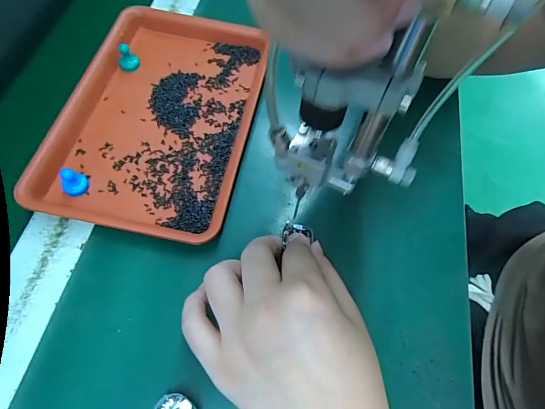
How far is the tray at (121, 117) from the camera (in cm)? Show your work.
Opposite edges: (164, 11), (118, 229)
Real size ≈ 20.1 cm
Size in pixels = √((164 − 118)² + (229 − 11)²) = 223 px
Focal length ≈ 370 px
Depth = focal length × real size ÷ size in pixels = 370 × 20.1 ÷ 223 = 33.3 cm
